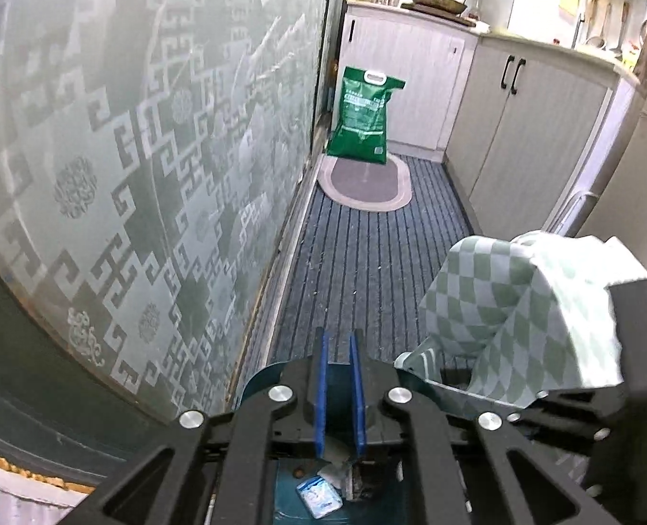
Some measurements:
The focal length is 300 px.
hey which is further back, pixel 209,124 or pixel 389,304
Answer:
The more distant is pixel 389,304.
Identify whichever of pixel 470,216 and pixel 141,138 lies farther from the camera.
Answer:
Pixel 470,216 is the more distant one.
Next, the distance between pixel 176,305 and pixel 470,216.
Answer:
40.7 in or so.
